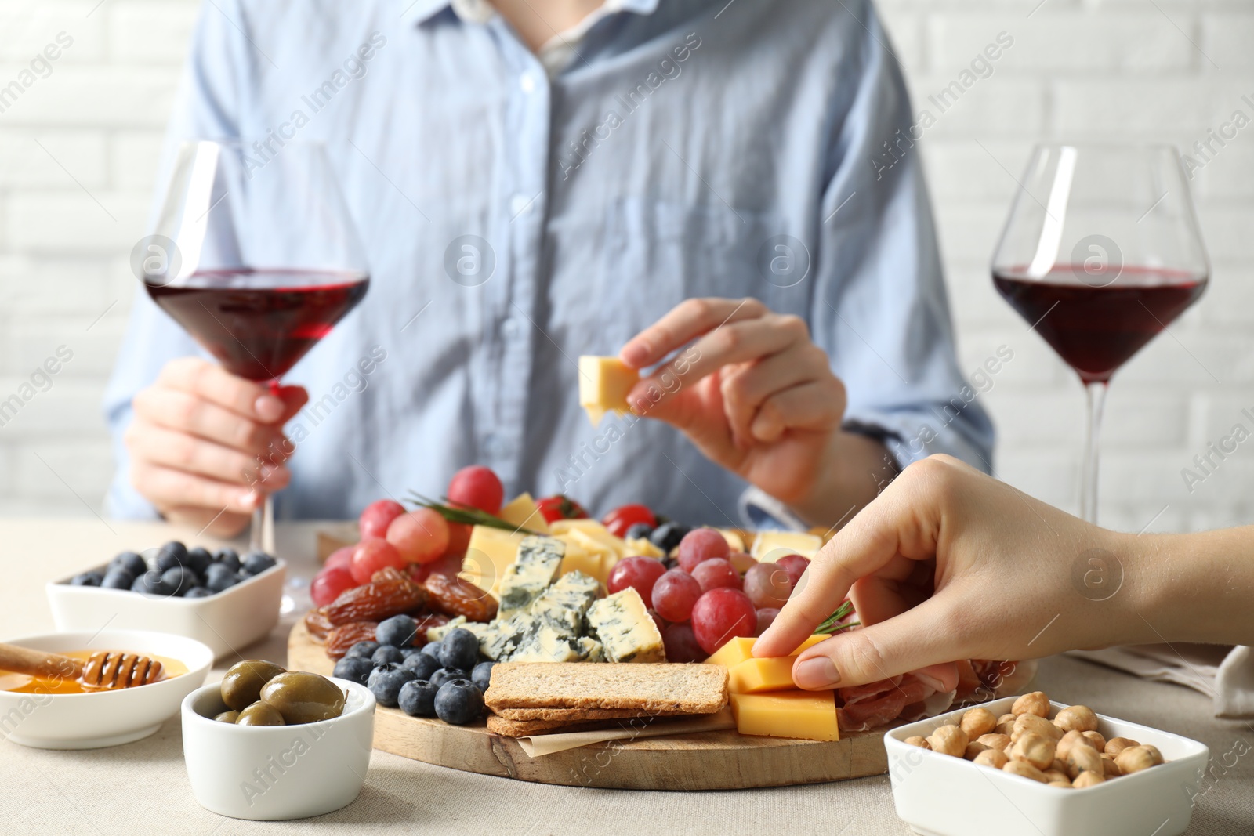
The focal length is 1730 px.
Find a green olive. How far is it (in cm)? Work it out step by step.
Position in the image: (304, 697)
Edge pixels: (261, 689), (342, 703)
Size in pixels = sqrt((342 - 261)^2 + (703 - 689)^2) = 82 px
Physical size: about 3.2 cm
Depth = focal length * physical size / size in pixels = 1730 * 3.2 / 82 = 67.5 cm
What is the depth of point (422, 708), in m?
0.712
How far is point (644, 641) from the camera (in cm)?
73.3
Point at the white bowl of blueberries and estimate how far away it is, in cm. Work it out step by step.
Position in the image: (175, 595)
Edge pixels: (48, 595), (281, 595)
Size in pixels = 281 - 48 = 233 px
Physical size: about 10.9 cm
Depth = focal length * physical size / size in pixels = 1730 * 10.9 / 233 = 80.9 cm
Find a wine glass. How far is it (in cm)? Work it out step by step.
Position in the image: (254, 261)
Edge pixels: (246, 144), (273, 551)
Size in pixels = sqrt((273 - 246)^2 + (551 - 144)^2) = 408 px
Physical size: about 20.7 cm
Depth = focal length * physical size / size in pixels = 1730 * 20.7 / 408 = 87.8 cm
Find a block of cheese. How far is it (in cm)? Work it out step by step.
Position in the image: (788, 714)
Edge pixels: (731, 711), (835, 717)
Size in pixels = sqrt((835 - 731)^2 + (717 - 711)^2) = 104 px
Physical size: about 4.2 cm
Depth = focal length * physical size / size in pixels = 1730 * 4.2 / 104 = 69.9 cm
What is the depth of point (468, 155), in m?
1.188
